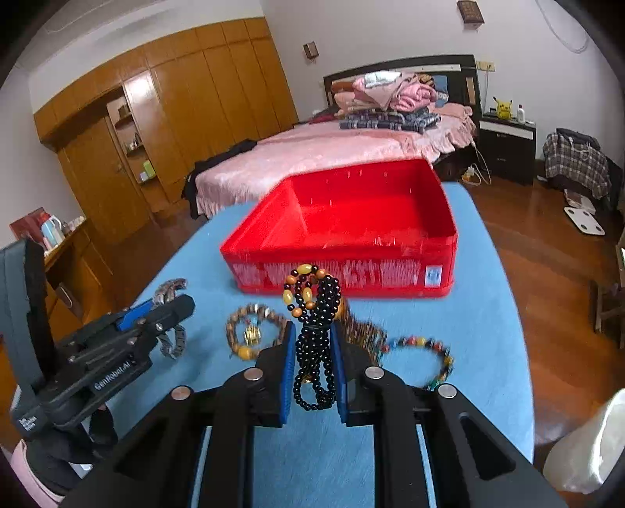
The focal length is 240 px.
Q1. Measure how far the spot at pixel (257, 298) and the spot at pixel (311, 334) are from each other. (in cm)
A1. 18.2 cm

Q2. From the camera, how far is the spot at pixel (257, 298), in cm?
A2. 27.9 cm

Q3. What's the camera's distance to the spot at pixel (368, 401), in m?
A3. 0.063 m

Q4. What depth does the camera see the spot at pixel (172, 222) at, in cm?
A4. 252.6 cm

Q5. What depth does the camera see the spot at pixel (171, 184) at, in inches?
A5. 101.7 in

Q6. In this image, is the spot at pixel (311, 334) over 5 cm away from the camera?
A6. yes

